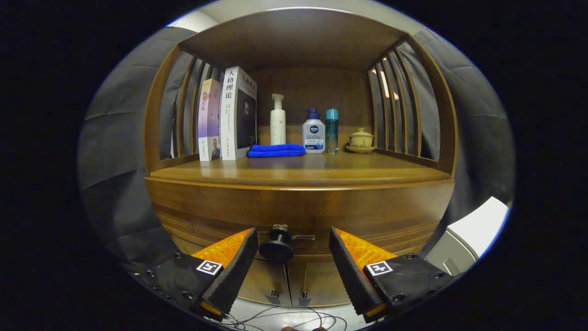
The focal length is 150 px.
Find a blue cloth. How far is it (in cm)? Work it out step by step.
Location: (288, 150)
Edges: (249, 151), (304, 149)
Span in the image = sqrt((304 - 249)^2 + (151 - 149)^2) = 55 px
True span ≈ 13.0 cm
Distance from the camera = focal length * true span / span in the image = 150 * 13.0 / 55 = 35.5 cm
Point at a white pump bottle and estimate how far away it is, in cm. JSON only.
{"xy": [278, 113], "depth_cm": 37.9}
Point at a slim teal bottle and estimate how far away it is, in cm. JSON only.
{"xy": [331, 137], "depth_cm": 39.7}
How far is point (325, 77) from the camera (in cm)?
43.4
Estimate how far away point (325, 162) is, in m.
0.264
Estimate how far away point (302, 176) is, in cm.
17.7
